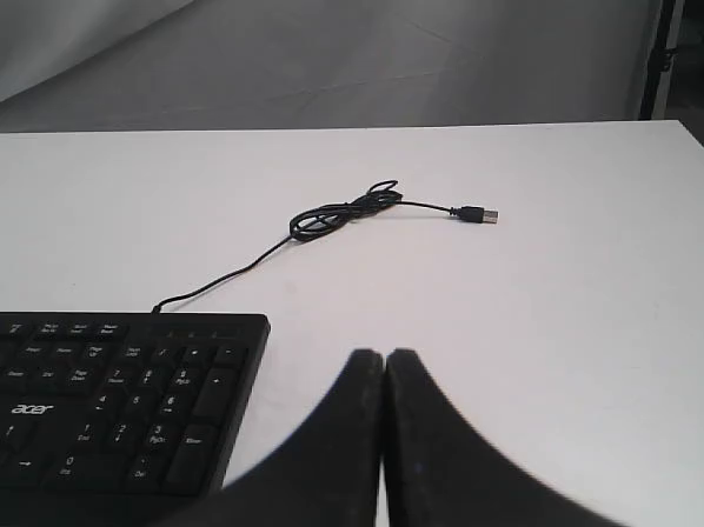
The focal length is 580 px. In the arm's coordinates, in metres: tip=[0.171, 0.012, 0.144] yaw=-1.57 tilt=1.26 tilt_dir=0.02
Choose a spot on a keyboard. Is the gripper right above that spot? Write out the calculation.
Keyboard: pixel (112, 412)
Going straight down, the gripper lands: below the image
Offset right in the image ≈ -0.147 m
Offset up in the image ≈ 0.122 m
Image right, in the arm's axes = (cos(yaw), sin(yaw)) = (cos(-1.57), sin(-1.57)) = (0.001, -1.000)
Image up, in the arm's axes = (-sin(yaw), cos(yaw)) = (1.000, 0.001)
Move = offset right × image right + offset up × image up = -0.147 × (0.001, -1.000) + 0.122 × (1.000, 0.001) = (0.122, 0.147) m
Target = tip + move = (0.171, 0.012) + (0.122, 0.147) = (0.293, 0.159) m
Distance to move = √(0.122² + 0.147²) = 0.191 m
Lined up (within 0.02 m)? 0.191 ≥ 0.02, so no
